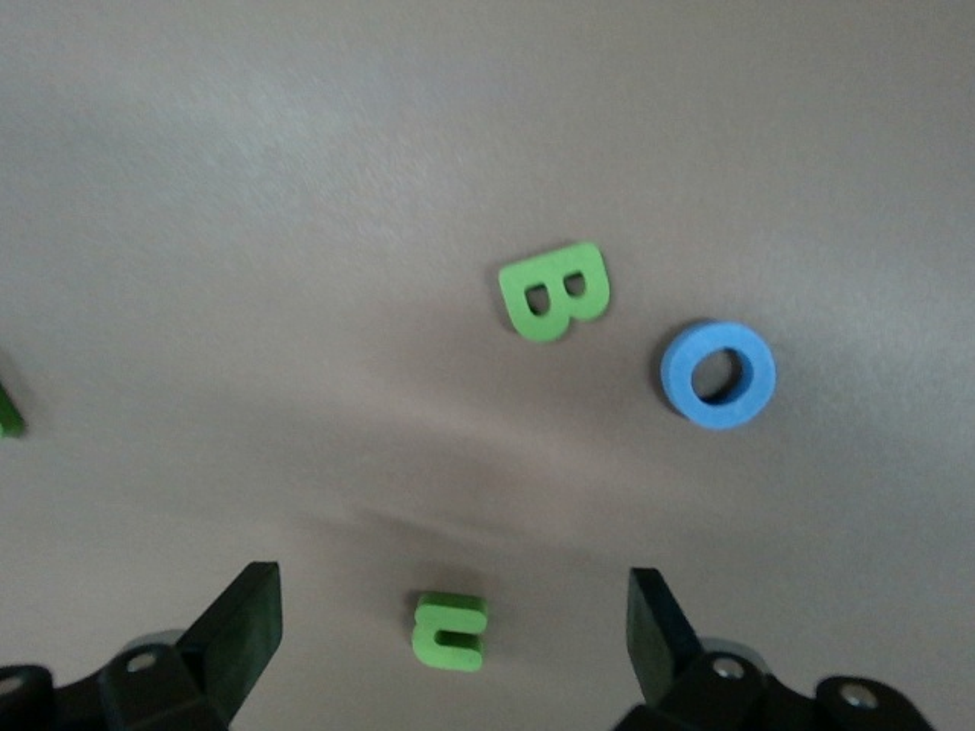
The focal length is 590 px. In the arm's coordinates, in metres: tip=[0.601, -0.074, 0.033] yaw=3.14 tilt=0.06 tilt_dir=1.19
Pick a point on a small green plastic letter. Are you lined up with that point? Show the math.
Small green plastic letter: at (581, 259)
Spot straight below the gripper: (464, 541)
Gap right in the image ≈ 0.039 m
Gap up in the image ≈ 0.092 m
Image right, in the arm's axes = (cos(yaw), sin(yaw)) = (cos(3.14), sin(3.14)) = (-1.000, 0.002)
Image up, in the arm's axes = (-sin(yaw), cos(yaw)) = (-0.002, -1.000)
Move = gap right · image right + gap up · image up = 0.039 · (-1.000, 0.002) + 0.092 · (-0.002, -1.000) = (-0.039, -0.092) m
New position = tip + move = (0.601, -0.074) + (-0.039, -0.092) = (0.562, -0.166) m
Length of the move = √((-0.039)² + (-0.092)²) = 0.100 m
Lined up (within 0.02 m)? 0.100 ≥ 0.02, so no
